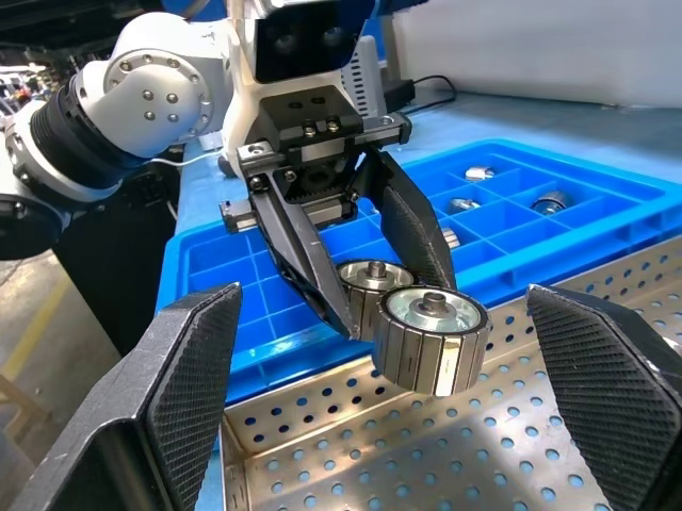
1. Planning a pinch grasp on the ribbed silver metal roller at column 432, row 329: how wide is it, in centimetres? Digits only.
3.3
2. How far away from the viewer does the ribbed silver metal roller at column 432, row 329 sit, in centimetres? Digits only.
12.0
